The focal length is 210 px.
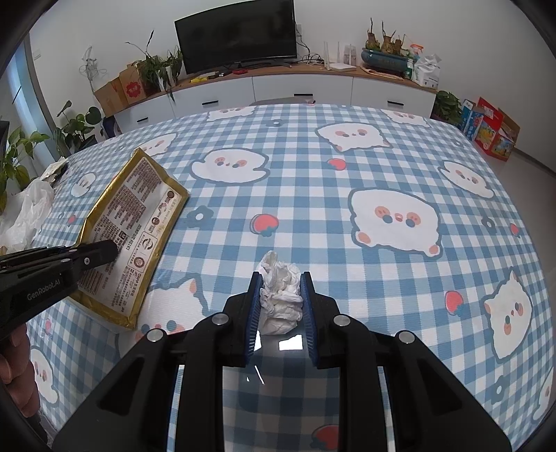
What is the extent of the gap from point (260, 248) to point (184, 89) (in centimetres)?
134.2

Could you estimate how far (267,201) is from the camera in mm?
212

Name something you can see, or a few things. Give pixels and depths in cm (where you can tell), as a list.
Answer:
- white sideboard [299,90]: 105.1 cm
- crumpled white tissue [280,296]: 12.6 cm
- TV [236,38]
- white plastic bag [24,216]

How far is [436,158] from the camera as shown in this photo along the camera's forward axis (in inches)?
9.78

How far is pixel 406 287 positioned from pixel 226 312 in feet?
0.46

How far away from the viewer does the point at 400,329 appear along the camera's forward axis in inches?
5.09

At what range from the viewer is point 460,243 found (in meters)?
0.17

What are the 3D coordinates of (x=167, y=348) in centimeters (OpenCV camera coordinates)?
(-4.4, 4.6, 6.2)

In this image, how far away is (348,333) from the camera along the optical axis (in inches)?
2.74

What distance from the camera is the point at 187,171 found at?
254mm

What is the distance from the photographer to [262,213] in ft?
0.67

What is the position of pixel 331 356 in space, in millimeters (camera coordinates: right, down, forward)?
(17, 46, 64)

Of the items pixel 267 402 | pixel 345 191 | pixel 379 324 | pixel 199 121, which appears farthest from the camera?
pixel 199 121

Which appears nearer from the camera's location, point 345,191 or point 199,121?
point 345,191

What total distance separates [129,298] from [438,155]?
0.42 m

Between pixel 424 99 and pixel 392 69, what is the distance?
0.28 m

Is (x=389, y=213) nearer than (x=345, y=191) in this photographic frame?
Yes

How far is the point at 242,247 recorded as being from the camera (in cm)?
18.2
